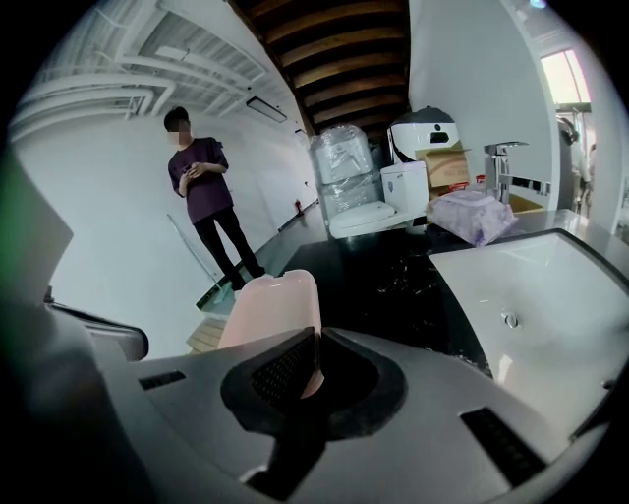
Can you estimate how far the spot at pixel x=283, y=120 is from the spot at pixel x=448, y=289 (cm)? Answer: 372.0 centimeters
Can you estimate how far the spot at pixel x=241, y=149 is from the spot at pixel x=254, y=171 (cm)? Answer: 46.2 centimeters
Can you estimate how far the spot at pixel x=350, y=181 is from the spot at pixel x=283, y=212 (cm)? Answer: 240.5 centimeters
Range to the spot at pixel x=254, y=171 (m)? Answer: 2.398 meters
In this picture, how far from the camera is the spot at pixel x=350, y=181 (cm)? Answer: 115.6 centimeters
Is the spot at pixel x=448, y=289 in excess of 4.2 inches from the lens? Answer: Yes
